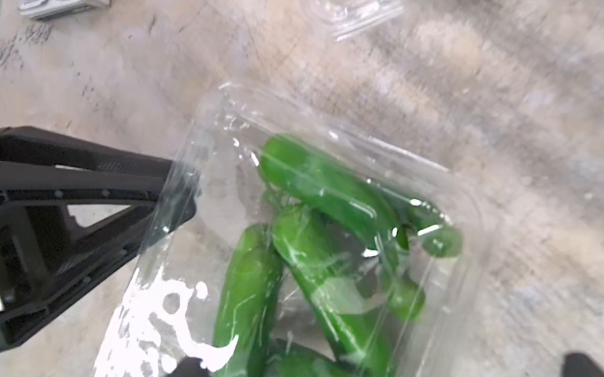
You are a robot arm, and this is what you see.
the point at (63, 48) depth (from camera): 341 mm
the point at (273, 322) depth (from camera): 200 mm
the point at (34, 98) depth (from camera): 351 mm
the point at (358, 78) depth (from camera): 229 mm
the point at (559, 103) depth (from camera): 180 mm
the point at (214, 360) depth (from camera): 195 mm
